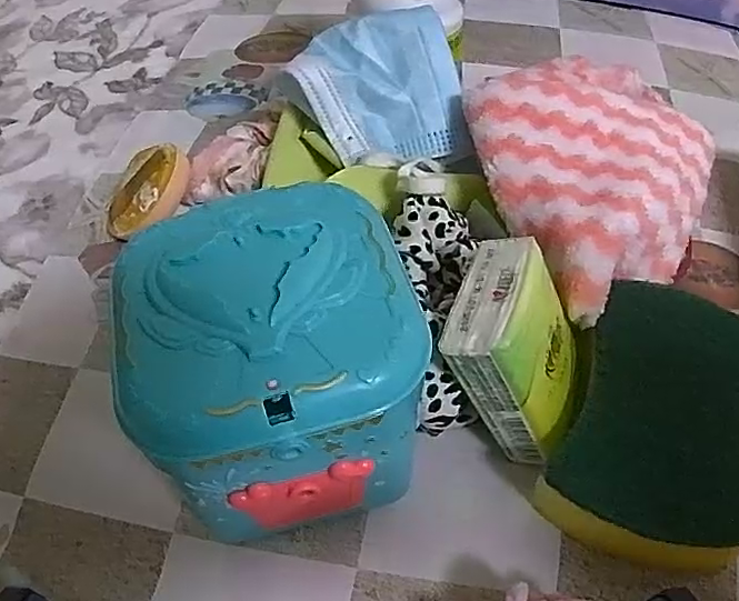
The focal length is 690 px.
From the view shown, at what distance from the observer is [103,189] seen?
1.132 feet

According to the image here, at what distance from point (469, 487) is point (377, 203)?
112mm

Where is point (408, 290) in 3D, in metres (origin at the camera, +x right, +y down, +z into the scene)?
(0.010, -0.003, 0.177)

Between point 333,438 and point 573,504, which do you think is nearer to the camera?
point 333,438

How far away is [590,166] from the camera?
0.809ft

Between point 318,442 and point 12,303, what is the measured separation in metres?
0.211

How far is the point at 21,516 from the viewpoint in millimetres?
227

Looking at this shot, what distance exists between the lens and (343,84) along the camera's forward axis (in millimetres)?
284

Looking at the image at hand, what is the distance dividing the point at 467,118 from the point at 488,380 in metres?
0.123

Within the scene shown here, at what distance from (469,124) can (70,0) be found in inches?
17.93

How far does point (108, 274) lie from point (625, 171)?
22.9 cm

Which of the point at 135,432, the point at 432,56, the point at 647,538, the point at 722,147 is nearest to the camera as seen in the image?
the point at 135,432

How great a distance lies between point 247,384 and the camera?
0.157 m

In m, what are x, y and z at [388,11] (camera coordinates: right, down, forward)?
(0.009, -0.134, 0.295)

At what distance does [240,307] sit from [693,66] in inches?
14.61

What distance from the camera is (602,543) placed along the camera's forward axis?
0.202 metres

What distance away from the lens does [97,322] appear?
0.286m

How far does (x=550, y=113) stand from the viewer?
0.841 ft

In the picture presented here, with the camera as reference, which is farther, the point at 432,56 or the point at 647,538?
the point at 432,56

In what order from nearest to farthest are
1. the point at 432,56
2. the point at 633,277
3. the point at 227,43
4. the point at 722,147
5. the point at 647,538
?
the point at 647,538 < the point at 633,277 < the point at 432,56 < the point at 722,147 < the point at 227,43

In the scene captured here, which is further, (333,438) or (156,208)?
(156,208)

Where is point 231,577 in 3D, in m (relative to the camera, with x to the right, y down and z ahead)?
(-0.046, 0.091, 0.210)

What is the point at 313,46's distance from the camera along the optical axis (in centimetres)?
29.4
